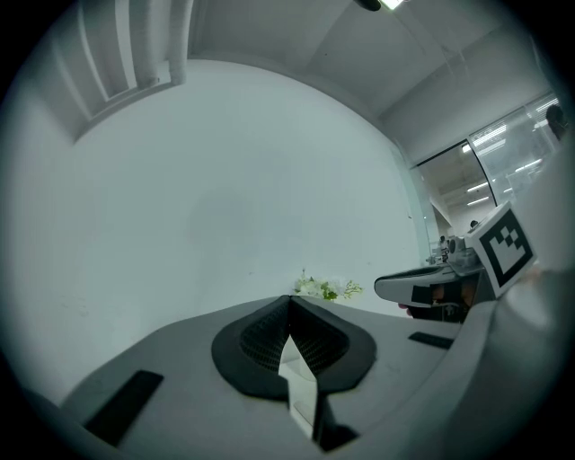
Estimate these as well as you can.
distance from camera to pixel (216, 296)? About 0.333 meters
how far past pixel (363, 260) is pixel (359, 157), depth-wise About 0.209 meters
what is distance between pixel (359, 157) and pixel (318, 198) About 0.558 meters
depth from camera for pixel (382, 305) About 0.584 meters
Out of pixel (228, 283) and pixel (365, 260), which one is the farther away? Pixel (365, 260)
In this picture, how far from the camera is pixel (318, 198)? About 0.550 meters
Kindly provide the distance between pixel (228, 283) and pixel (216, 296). About 0.049 meters
